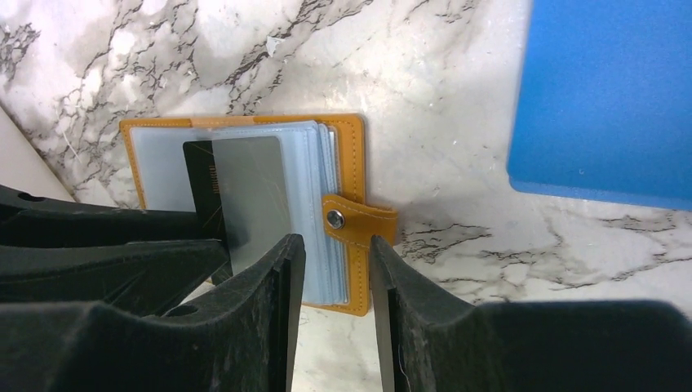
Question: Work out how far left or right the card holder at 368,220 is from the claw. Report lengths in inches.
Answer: Right: 0.6 in

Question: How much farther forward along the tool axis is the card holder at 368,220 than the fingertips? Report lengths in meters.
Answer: 0.016 m

